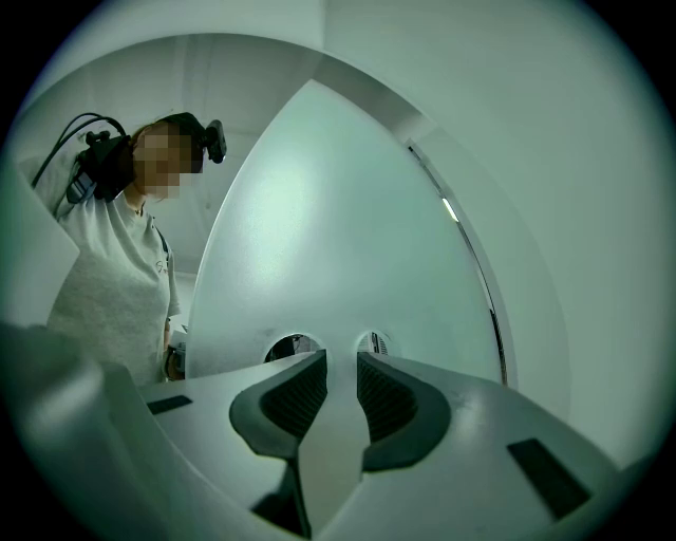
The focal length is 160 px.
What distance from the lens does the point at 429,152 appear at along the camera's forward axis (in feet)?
2.613

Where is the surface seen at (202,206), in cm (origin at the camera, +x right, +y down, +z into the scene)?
(-254.3, -118.9, 228.8)

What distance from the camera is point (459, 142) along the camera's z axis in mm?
599

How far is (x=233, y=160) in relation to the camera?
72.97 inches

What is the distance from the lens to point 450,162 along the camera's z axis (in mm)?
670

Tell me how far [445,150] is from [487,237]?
585mm

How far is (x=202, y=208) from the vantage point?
232.8 centimetres

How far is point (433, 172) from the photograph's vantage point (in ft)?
2.552

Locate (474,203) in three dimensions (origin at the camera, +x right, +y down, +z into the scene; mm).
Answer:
(614, -308, 567)

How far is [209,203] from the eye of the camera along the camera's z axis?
7.578ft

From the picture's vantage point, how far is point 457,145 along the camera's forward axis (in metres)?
0.617

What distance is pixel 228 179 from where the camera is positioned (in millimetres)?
2072

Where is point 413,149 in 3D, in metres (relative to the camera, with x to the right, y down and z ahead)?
(0.526, -0.869, 0.920)
